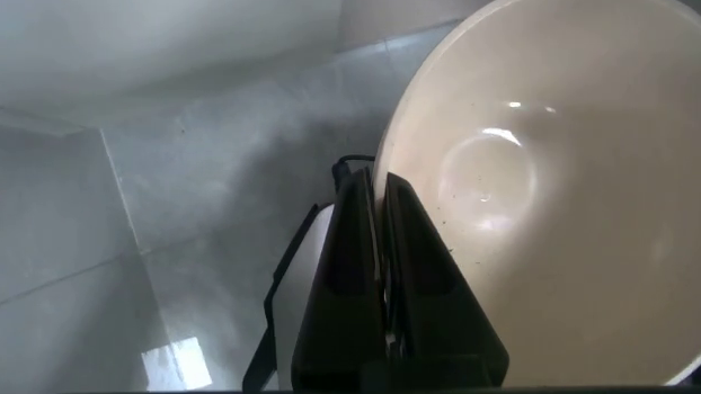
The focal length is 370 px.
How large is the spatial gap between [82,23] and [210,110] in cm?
38.4

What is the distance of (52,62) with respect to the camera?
346 mm

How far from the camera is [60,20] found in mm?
290

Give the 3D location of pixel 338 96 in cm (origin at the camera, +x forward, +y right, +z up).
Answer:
(72.0, -2.3, 19.6)

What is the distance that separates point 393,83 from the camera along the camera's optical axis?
0.73 meters

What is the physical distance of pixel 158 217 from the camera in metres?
0.68

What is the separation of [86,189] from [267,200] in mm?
291

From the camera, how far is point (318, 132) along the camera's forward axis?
2.346ft

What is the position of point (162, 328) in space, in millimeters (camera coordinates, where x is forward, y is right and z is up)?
(684, -353, -248)

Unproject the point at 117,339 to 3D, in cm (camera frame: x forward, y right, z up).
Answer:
(55.1, -35.5, -21.8)

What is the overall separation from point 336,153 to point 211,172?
23.9 cm

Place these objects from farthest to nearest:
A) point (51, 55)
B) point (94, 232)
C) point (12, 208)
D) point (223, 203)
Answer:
1. point (223, 203)
2. point (94, 232)
3. point (12, 208)
4. point (51, 55)

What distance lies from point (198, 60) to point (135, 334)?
458mm

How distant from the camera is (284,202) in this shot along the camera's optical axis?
710 mm

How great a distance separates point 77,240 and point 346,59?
0.55 metres

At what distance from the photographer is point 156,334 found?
658 mm

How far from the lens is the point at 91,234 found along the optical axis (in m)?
0.56

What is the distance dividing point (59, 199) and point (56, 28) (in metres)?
0.30

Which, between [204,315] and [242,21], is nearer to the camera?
[242,21]

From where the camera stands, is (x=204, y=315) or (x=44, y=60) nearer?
(x=44, y=60)

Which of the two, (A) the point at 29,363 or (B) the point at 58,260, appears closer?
(A) the point at 29,363

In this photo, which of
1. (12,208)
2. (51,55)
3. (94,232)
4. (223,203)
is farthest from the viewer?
(223,203)

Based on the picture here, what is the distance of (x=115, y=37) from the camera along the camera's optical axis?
0.34 metres
